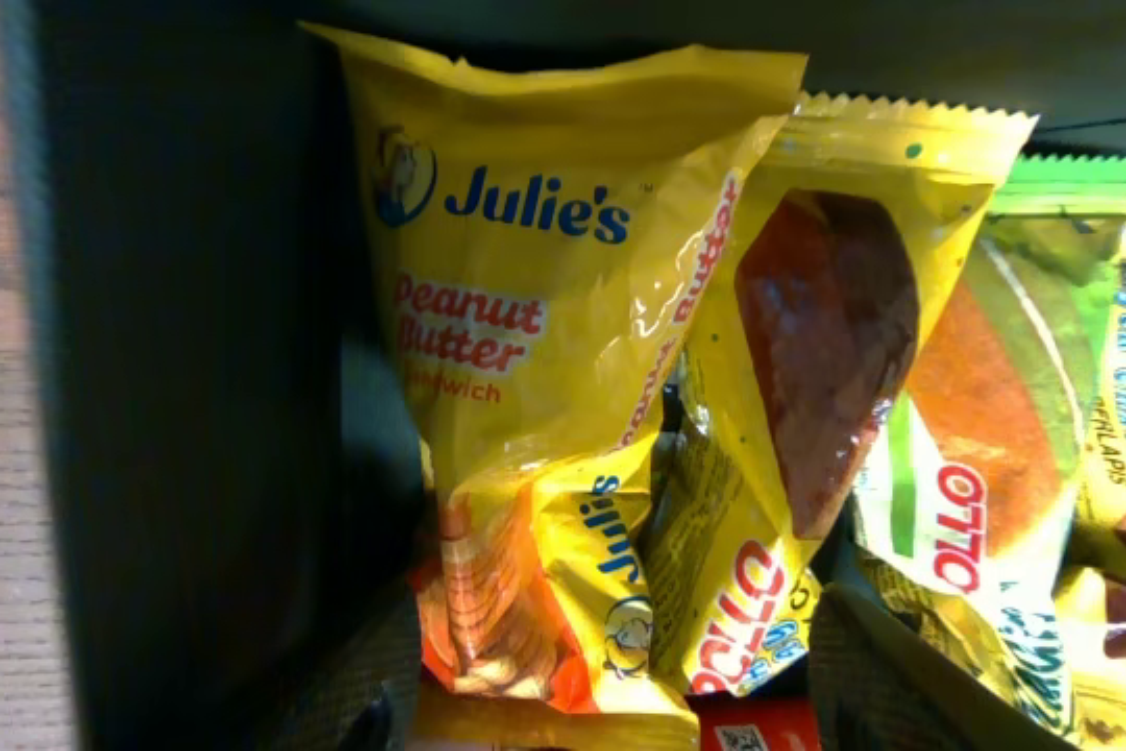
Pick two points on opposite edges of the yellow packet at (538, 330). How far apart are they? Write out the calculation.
Physical span: about 8.7 cm
Endpoints: (514, 696), (556, 72)
Apparent span = sqrt((556 - 514)^2 + (696 - 72)^2) = 625 px
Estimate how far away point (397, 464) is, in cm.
12.0
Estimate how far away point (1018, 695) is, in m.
0.117
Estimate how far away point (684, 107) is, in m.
0.081
